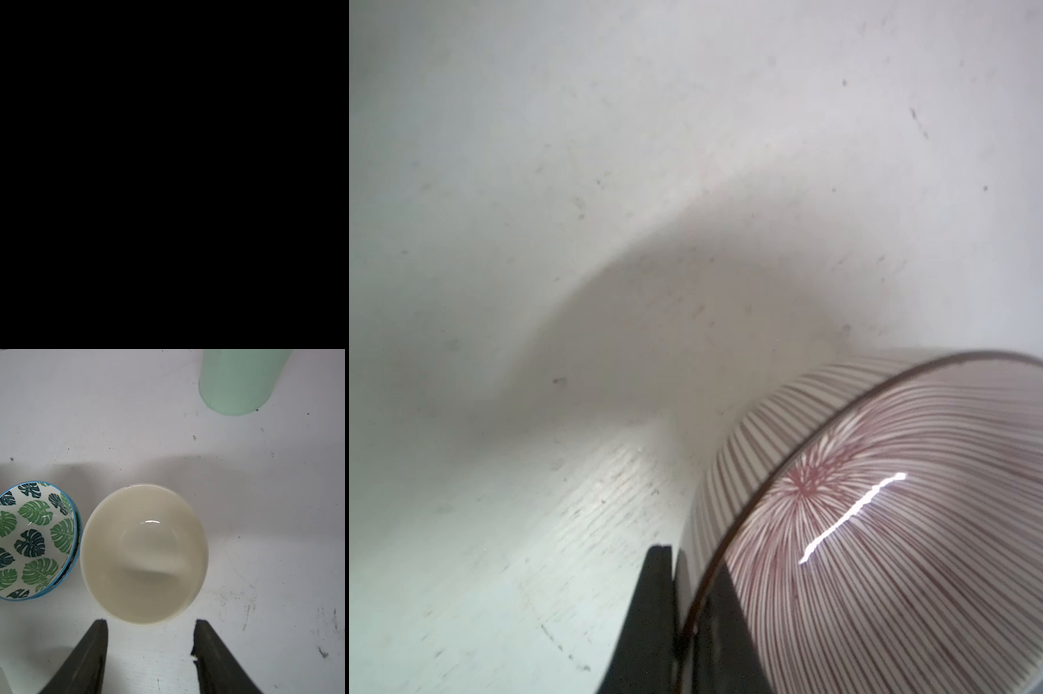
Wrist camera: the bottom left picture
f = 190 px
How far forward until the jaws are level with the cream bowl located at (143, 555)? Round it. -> Roughly 5 in
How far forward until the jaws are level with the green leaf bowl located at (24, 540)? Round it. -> Roughly 6 in
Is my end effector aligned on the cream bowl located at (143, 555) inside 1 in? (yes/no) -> No
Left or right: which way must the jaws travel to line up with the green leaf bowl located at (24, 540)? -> Left
